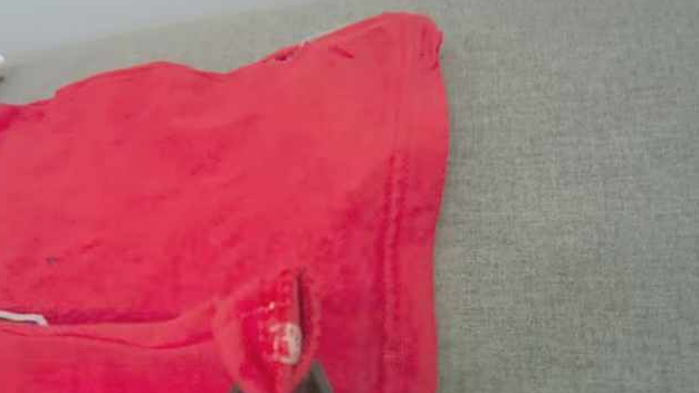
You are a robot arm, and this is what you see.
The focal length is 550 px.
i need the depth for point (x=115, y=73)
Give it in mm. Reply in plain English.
About 286 millimetres from the camera.
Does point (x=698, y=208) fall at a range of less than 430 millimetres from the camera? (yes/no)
Yes
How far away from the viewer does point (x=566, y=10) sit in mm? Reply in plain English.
I'd say 267 millimetres.
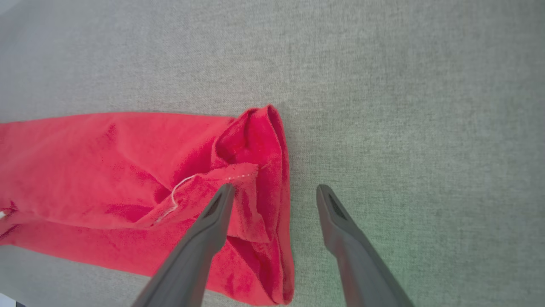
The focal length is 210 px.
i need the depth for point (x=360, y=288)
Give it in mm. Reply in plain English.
About 63 millimetres from the camera.
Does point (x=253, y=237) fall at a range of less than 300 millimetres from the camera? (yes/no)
Yes
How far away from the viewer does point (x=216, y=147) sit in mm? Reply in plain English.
I'd say 126 millimetres.
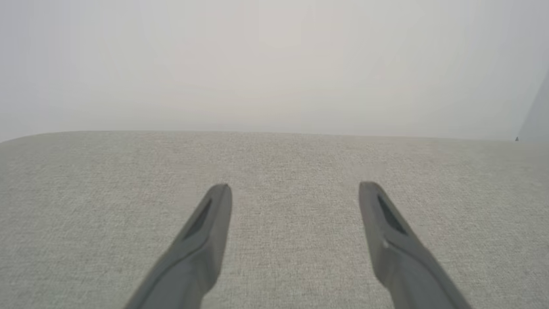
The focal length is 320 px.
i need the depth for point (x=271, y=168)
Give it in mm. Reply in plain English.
About 363 millimetres from the camera.
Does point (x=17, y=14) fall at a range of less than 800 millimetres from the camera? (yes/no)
Yes
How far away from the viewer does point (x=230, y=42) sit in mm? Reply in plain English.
I'd say 570 millimetres.
